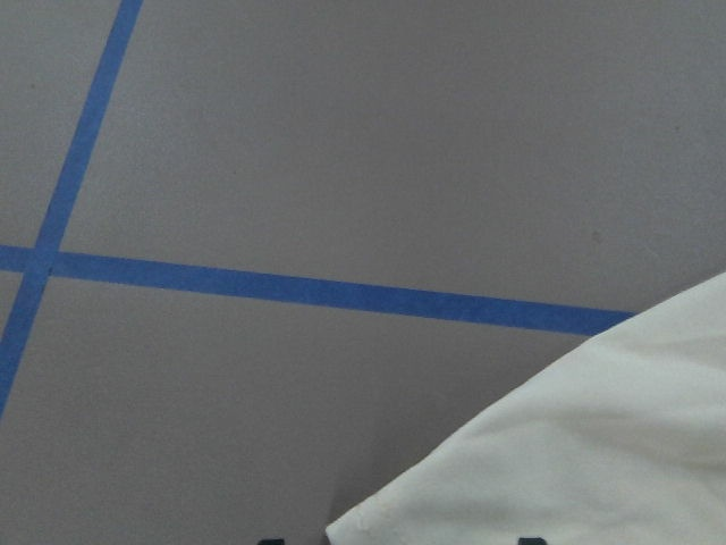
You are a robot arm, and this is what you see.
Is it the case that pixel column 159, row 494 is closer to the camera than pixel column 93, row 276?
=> yes
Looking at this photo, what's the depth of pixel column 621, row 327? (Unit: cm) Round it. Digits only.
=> 18
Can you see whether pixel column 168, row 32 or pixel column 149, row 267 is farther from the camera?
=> pixel column 168, row 32
